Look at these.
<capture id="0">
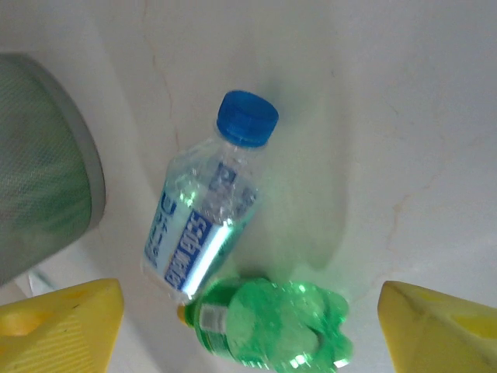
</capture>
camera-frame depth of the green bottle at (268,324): 7.5in
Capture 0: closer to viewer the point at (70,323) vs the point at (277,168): the point at (70,323)
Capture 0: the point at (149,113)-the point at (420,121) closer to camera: the point at (420,121)
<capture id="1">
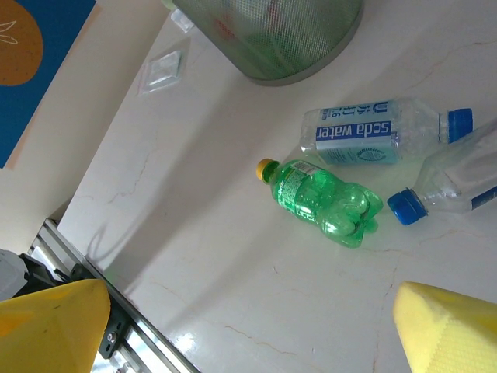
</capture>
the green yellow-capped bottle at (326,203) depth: 11.8in
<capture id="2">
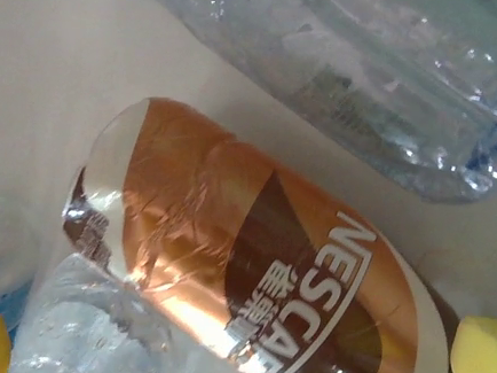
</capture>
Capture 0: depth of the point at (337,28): 6.2in
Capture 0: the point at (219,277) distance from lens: 11.0in
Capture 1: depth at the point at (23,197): 26.4in
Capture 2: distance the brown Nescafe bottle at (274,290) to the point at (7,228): 5.7in
